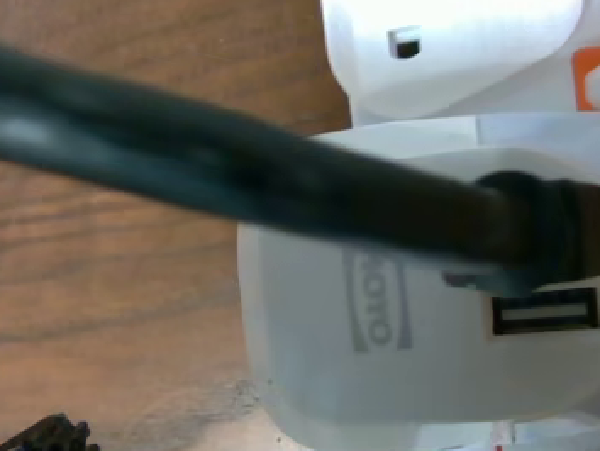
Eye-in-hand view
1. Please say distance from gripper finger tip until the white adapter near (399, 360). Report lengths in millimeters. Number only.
29
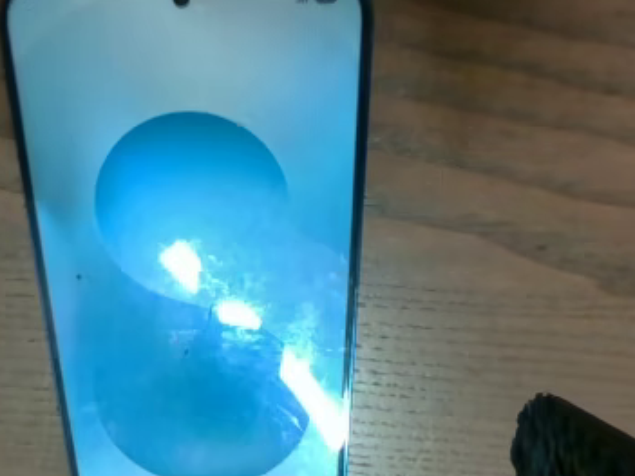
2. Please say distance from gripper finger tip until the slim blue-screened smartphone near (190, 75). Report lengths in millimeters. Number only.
69
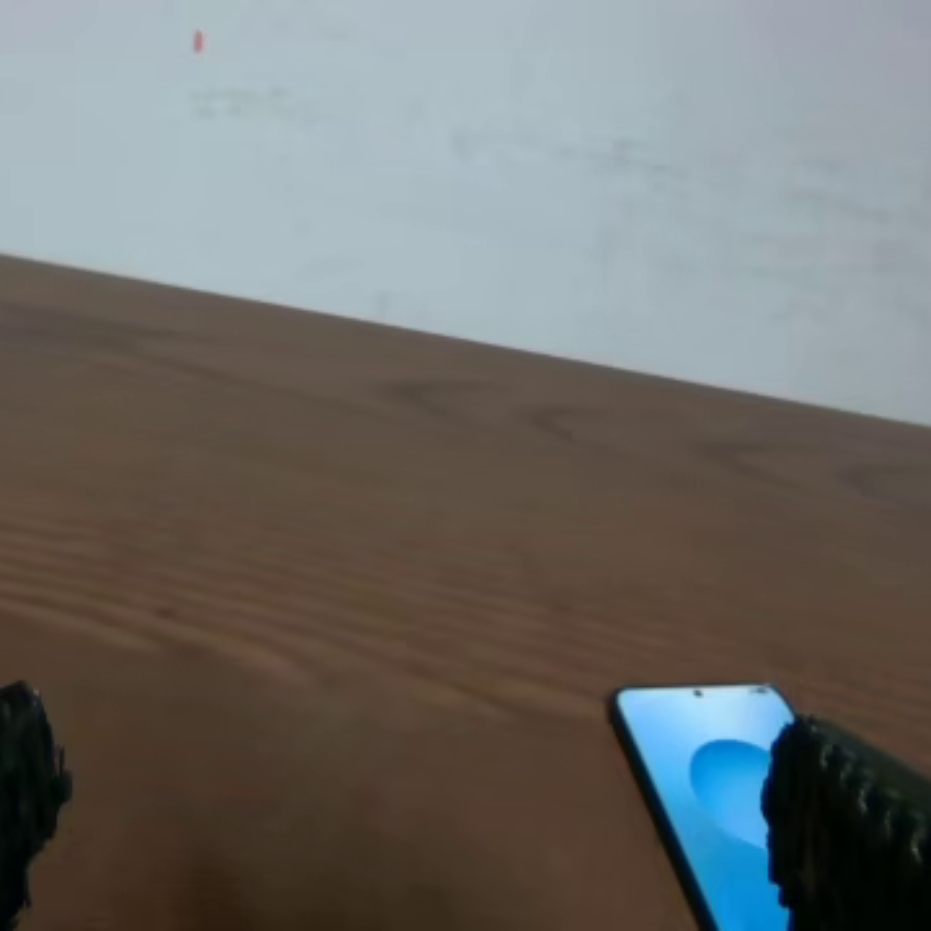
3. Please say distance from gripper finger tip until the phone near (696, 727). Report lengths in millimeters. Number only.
256
